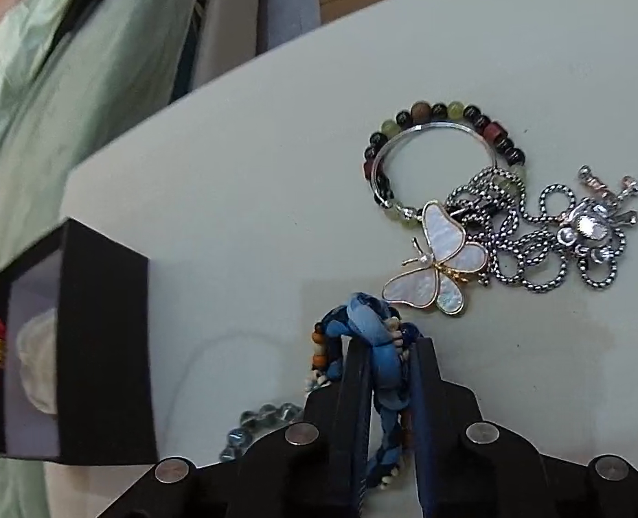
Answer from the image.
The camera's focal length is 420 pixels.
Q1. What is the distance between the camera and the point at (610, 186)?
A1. roughly 12.6cm

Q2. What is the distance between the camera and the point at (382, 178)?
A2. roughly 17.0cm

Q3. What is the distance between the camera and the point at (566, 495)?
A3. roughly 5.9cm

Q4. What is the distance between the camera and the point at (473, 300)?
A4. roughly 14.0cm

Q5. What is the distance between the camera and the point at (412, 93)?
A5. roughly 18.2cm

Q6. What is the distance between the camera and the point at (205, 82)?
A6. roughly 60.4cm

